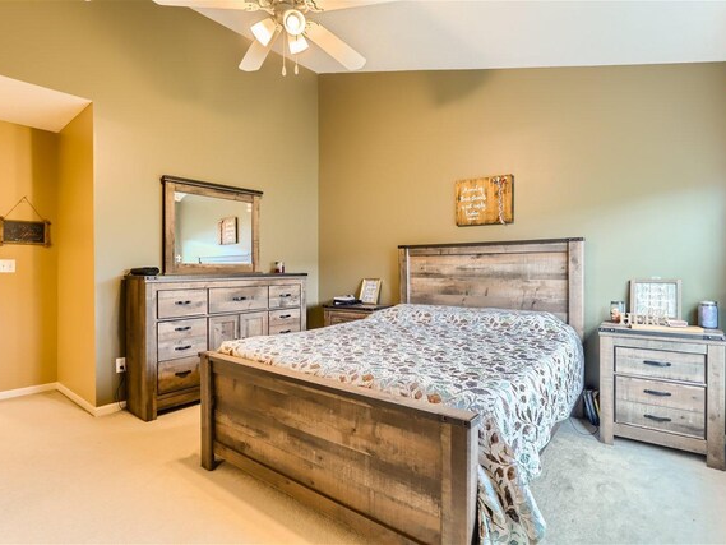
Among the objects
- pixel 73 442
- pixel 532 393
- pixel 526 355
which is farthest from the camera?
pixel 73 442

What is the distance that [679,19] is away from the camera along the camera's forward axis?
261cm

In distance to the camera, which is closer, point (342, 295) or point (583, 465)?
point (583, 465)

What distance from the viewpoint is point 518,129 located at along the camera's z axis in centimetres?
362

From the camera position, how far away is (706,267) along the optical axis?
288 centimetres

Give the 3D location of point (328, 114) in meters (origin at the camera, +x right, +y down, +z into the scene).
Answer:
(-0.43, -1.96, 4.95)

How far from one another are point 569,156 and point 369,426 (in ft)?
9.65

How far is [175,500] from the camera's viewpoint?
202 cm

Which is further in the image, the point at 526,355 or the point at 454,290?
the point at 454,290

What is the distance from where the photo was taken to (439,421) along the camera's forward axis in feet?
4.58

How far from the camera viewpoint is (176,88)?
364cm

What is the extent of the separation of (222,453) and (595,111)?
371 centimetres

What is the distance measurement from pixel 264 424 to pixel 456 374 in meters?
1.00

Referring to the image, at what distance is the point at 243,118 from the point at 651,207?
12.6ft

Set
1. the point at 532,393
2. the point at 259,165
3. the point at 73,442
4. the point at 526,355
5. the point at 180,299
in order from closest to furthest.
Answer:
the point at 532,393 → the point at 526,355 → the point at 73,442 → the point at 180,299 → the point at 259,165

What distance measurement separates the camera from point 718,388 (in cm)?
240

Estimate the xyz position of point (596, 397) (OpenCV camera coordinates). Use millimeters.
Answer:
(1799, 966, 3113)

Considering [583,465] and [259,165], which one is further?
[259,165]

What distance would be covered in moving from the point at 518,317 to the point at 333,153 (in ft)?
9.77

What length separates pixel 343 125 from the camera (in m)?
4.81

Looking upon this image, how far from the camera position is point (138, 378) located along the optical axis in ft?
10.4

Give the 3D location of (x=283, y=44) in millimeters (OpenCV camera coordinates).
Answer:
(-851, -2444, 4259)

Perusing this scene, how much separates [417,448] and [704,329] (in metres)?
2.32
